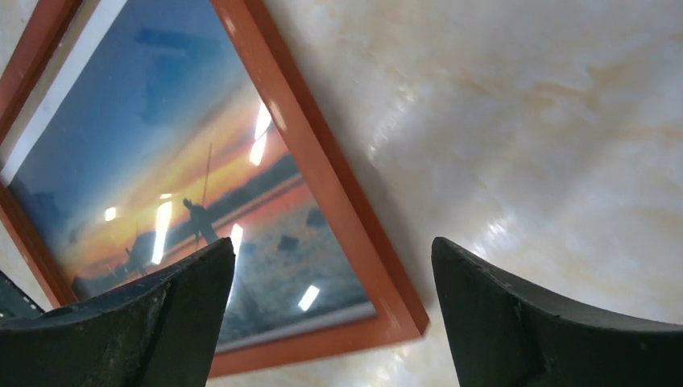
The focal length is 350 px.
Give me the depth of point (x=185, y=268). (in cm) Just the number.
10.3
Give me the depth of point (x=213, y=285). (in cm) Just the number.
12.2
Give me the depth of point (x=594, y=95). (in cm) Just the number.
15.2
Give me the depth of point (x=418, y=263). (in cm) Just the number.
21.5
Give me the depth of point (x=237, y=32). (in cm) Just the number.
20.1
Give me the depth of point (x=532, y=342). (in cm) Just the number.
7.2
